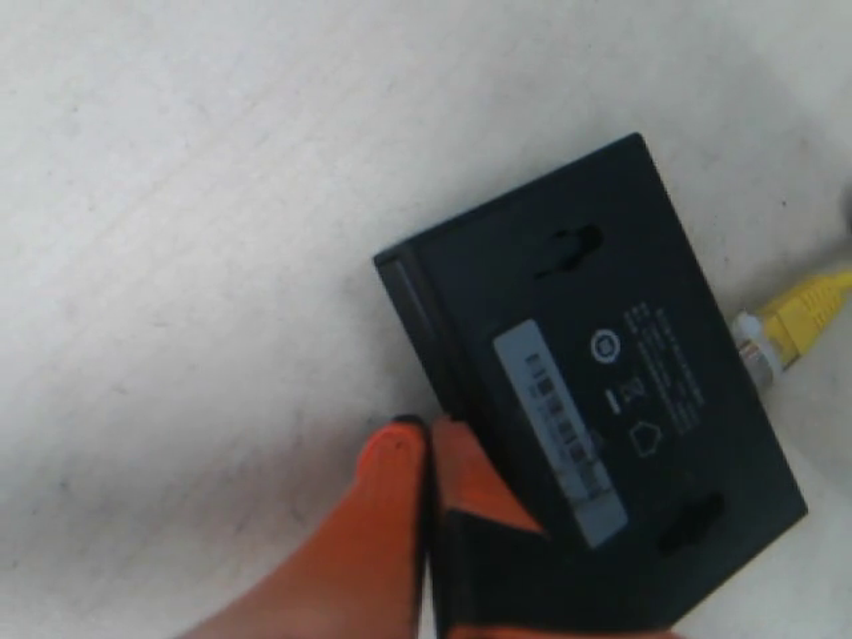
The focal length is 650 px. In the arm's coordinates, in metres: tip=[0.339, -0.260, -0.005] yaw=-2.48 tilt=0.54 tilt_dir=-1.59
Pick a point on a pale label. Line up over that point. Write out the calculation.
Pale label: at (559, 418)
Spot straight below the gripper: (421, 458)
Gap right in the image: about 0.015 m
Gap up in the image: about 0.010 m
Image right, in the arm's axes = (cos(yaw), sin(yaw)) = (cos(-2.48), sin(-2.48)) = (-0.789, -0.614)
Image up, in the arm's axes = (-sin(yaw), cos(yaw)) = (0.614, -0.789)
Move = gap right * image right + gap up * image up = 0.015 * (-0.789, -0.614) + 0.010 * (0.614, -0.789) = (-0.006, -0.017) m
Goal = tip + move = (0.339, -0.260) + (-0.006, -0.017) = (0.333, -0.277) m
Length of the move = sqrt((-0.006)^2 + (-0.017)^2) = 0.018 m
Already lined up (within 0.02 m)? 0.018 < 0.02, so yes
